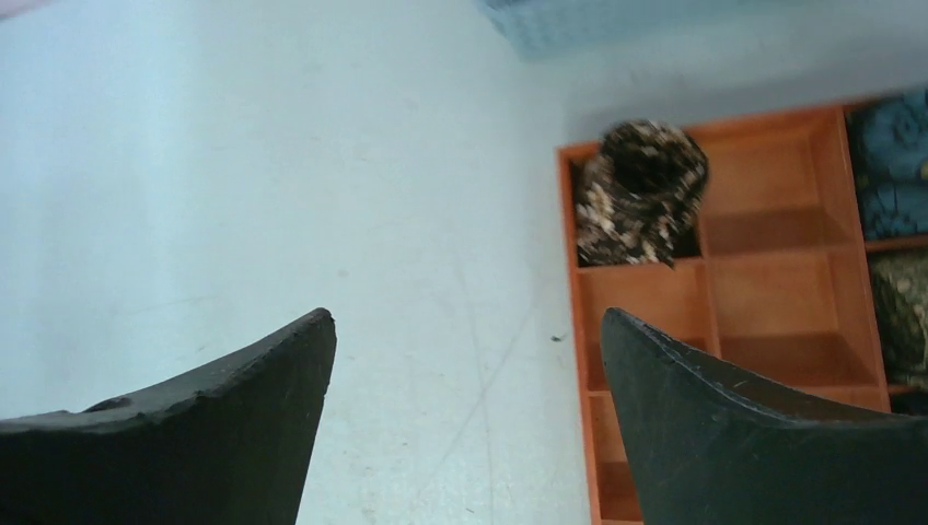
> Give the depth of the fabric near <665, 163> relative to the camera.
A. 31 cm
B. 46 cm
C. 66 cm
D. 97 cm
A.
> How wide is the fabric near <665, 163> from the gripper's point of view?
A. 28 cm
B. 15 cm
C. 8 cm
C.
